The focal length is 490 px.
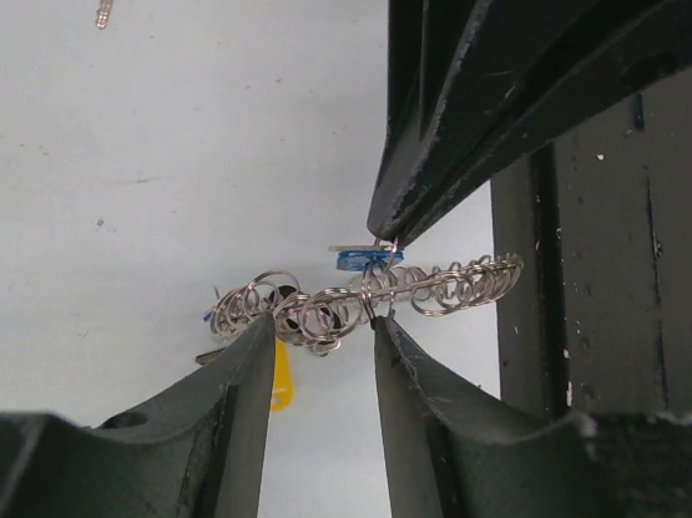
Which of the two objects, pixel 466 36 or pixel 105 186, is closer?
pixel 466 36

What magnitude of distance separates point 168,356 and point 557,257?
252mm

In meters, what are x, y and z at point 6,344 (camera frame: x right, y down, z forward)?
(-0.207, 0.052, 0.288)

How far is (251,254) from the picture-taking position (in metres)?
0.302

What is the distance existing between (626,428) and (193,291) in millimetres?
287

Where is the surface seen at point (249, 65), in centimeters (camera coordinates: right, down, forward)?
(-6.3, -12.6, 31.4)

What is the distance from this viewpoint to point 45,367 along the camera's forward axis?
0.944ft

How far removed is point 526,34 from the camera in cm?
8.7

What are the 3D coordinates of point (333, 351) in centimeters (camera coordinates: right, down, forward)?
(-0.8, 5.7, 30.0)

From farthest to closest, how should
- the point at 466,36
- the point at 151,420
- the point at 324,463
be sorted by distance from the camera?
the point at 324,463
the point at 466,36
the point at 151,420

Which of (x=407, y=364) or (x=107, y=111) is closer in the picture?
(x=407, y=364)

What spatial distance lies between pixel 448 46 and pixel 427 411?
0.079m

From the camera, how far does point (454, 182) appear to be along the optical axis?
0.123m

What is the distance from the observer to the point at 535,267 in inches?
12.50

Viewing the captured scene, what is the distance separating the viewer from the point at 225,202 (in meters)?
0.305

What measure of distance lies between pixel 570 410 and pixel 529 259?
9.7cm

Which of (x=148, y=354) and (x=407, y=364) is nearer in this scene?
(x=407, y=364)

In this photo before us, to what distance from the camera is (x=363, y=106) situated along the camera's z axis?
0.316 m

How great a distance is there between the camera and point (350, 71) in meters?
0.318

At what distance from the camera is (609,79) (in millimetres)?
94

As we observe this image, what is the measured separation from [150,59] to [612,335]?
1.128ft

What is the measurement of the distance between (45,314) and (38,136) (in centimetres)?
11.3

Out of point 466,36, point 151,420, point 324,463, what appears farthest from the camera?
point 324,463
